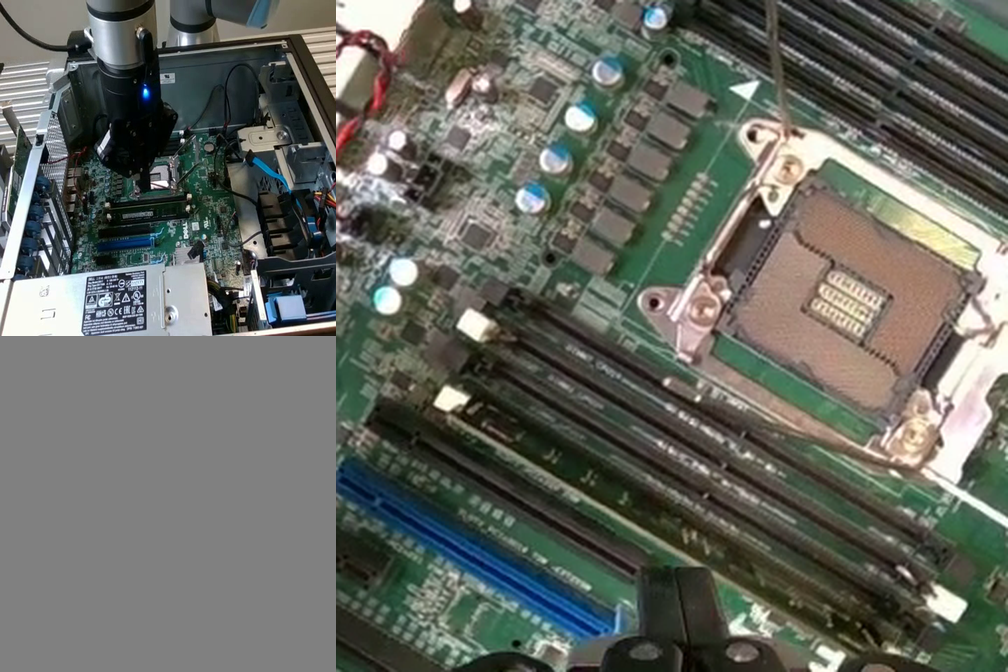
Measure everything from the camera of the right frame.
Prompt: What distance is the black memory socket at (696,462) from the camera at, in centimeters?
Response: 23.0 centimeters

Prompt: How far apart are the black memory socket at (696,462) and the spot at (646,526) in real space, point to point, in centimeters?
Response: 3.4 centimeters

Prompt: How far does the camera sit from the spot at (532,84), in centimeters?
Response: 21.9 centimeters

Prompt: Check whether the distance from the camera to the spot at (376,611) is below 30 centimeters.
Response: yes

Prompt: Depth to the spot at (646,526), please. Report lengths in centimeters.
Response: 20.1 centimeters

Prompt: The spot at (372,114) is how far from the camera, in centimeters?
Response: 21.5 centimeters

